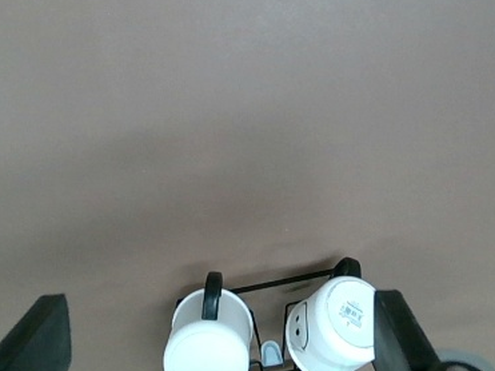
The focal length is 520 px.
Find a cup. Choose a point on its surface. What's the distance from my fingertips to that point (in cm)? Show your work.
Where the fingertips would meet: pixel (222, 300), depth ≈ 16.4 cm
Cup: pixel (207, 351), depth ≈ 51.7 cm
Ahead = object depth − fingertip depth = 51.7 − 16.4 = 35.3 cm
Right of the fingertips ≈ -3.9 cm
Down from the fingertips ≈ 18.0 cm
Total distance = √(ahead² + right² + down²) = √(35.3² + (-3.9)² + 18.0²) = 39.8 cm
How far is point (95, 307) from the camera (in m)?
0.662
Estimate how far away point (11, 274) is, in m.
0.654
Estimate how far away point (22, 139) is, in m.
0.633
